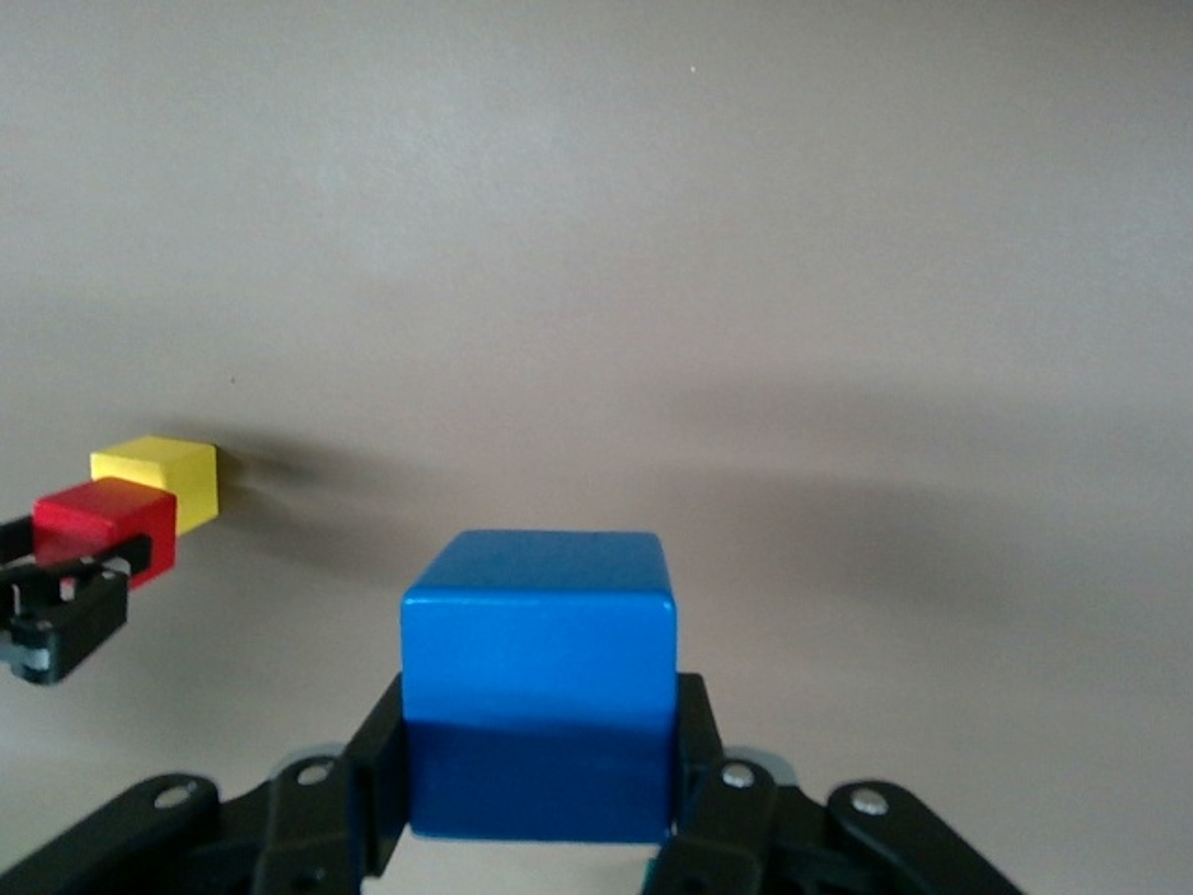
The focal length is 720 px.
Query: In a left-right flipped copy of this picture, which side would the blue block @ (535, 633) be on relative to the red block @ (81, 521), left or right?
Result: Left.
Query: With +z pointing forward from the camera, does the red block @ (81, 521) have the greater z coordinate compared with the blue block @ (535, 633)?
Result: Yes.
